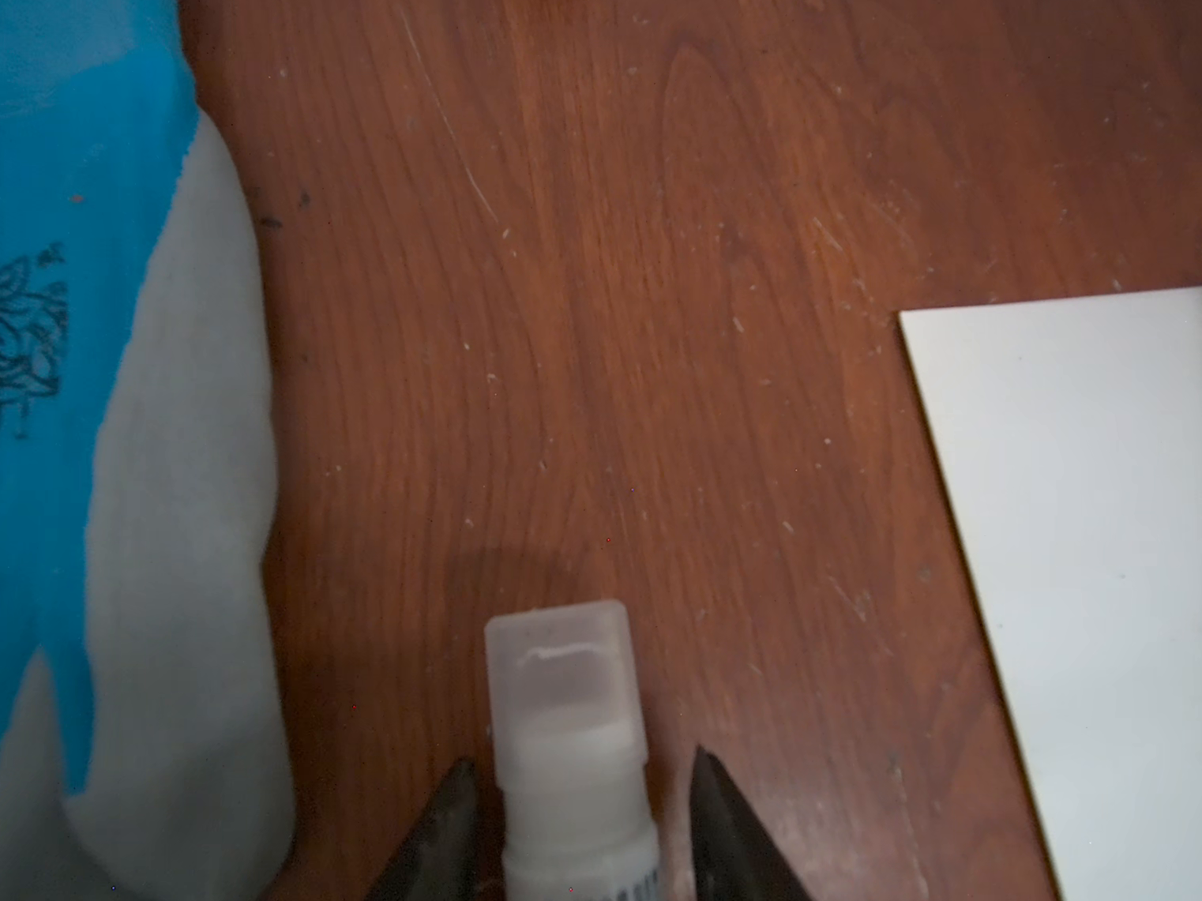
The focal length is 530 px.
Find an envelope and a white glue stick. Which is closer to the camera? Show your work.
Envelope: pixel (1155, 559), depth ~ 13.6 cm
White glue stick: pixel (563, 725), depth ~ 8.3 cm
Compare the depths: 8.3 < 13.6
Closer: white glue stick
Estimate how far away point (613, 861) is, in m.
0.08
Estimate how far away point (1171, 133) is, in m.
0.17
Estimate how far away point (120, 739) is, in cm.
7.4
